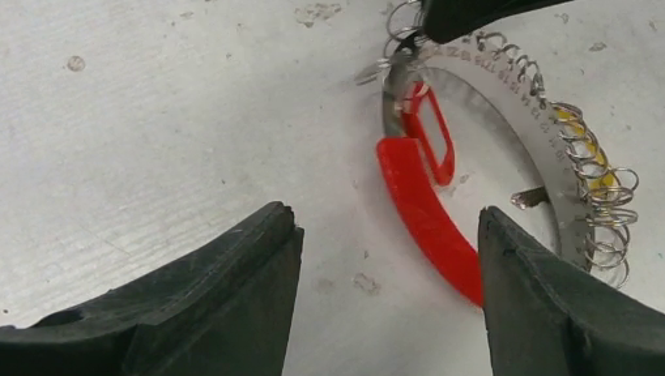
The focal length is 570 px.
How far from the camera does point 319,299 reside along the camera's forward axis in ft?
0.741

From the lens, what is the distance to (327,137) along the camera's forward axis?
24.3 centimetres

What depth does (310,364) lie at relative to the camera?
0.722 ft

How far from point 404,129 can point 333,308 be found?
0.077 meters

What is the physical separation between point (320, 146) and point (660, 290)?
0.171 meters

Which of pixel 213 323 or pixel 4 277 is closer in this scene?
pixel 213 323

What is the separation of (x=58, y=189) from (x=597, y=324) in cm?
20.4

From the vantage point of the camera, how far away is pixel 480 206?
24.6 cm

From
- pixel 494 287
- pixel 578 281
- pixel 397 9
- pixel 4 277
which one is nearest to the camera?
pixel 578 281

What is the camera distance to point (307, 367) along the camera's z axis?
0.219 meters

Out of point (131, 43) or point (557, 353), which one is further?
point (131, 43)

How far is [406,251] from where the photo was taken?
0.774 ft

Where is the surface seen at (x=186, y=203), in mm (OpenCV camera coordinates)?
(-55, 5, 228)

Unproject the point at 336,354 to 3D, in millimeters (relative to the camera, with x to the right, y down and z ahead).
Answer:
(2, 63, 222)

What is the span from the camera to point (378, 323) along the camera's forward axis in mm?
227

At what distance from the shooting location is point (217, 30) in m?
0.247

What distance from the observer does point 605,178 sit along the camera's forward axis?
0.823 ft

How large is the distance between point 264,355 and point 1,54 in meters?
0.181

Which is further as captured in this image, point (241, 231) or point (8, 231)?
point (8, 231)

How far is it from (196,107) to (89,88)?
41 millimetres

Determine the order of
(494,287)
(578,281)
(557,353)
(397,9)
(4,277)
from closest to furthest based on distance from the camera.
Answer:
(557,353) < (578,281) < (494,287) < (4,277) < (397,9)

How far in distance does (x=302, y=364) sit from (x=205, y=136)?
0.097 metres

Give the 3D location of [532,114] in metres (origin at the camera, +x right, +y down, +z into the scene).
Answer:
(0.089, -0.033, 0.242)
